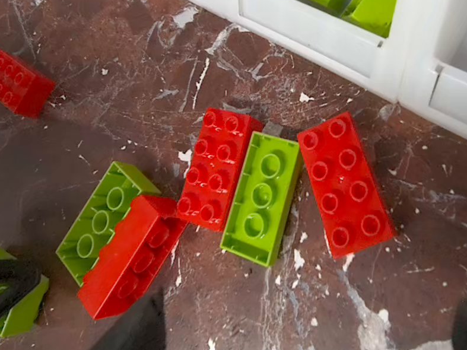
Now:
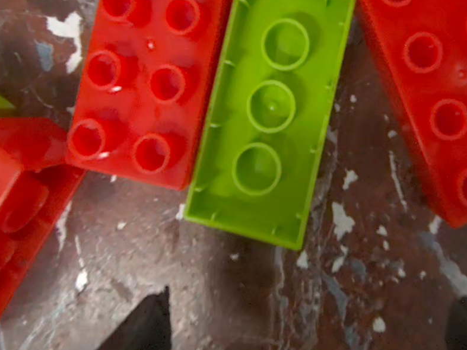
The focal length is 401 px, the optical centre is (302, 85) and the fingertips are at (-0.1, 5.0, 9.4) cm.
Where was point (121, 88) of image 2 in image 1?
[199, 183]
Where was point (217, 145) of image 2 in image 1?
[237, 213]
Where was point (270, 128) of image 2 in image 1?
[260, 206]
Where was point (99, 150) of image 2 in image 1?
[187, 210]
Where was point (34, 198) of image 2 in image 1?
[163, 233]
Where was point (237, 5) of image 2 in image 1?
[250, 147]
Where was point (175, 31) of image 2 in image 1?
[221, 160]
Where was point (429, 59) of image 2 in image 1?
[321, 174]
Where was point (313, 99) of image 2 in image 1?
[281, 193]
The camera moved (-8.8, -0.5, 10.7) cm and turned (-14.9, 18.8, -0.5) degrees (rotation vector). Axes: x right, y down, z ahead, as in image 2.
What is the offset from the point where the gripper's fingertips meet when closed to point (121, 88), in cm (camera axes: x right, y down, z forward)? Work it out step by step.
Match in image 1: (199, 183)
Lens distortion: small
Without the rotation = (199, 183) rotated by (14.9, -18.8, 0.5) degrees = (45, 81)
Disparity in x = 45 - 121 = -76 px
Pixels from centre = 45 - 302 = -257 px
Depth = (focal length * move right - pixels from centre * move ahead) / disparity = (401 * (-8.8) - (-257) * 10.7) / (-76) = (-3528.8 - (-2749.9)) / (-76) = -778.9 / (-76) = 10.2 cm
Right of the camera = (x - centre x) * depth / focal length = (121 - 302) * 10.2 / 401 = -4.6 cm
Down from the camera = (y - centre y) * depth / focal length = (88 - 85) * 10.2 / 401 = 0.1 cm
From the fingertips = (right, down, depth) - fingertips = (-4.6, 0.1, 10.2) - (-0.1, 5.0, 9.4) = (-4.5, -4.9, 0.8) cm
Is that point where the fingertips would close? no
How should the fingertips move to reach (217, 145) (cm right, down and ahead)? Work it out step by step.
Match in image 1: (237, 213)
Lens distortion: small
Without the rotation = (237, 213) rotated by (14.9, -18.8, 0.5) degrees = (95, 111)
Disparity in x = 95 - 217 = -122 px
Pixels from centre = 95 - 302 = -207 px
Depth = (focal length * move right - pixels from centre * move ahead) / disparity = (401 * (-8.8) - (-207) * 10.7) / (-122) = (-3528.8 - (-2214.9)) / (-122) = -1313.9 / (-122) = 10.8 cm
Right of the camera = (x - centre x) * depth / focal length = (217 - 302) * 10.8 / 401 = -2.3 cm
Down from the camera = (y - centre y) * depth / focal length = (145 - 85) * 10.8 / 401 = 1.6 cm
From the fingertips = (right, down, depth) - fingertips = (-2.3, 1.6, 10.8) - (-0.1, 5.0, 9.4) = (-2.2, -3.4, 1.4) cm
Is that point where the fingertips would close? no
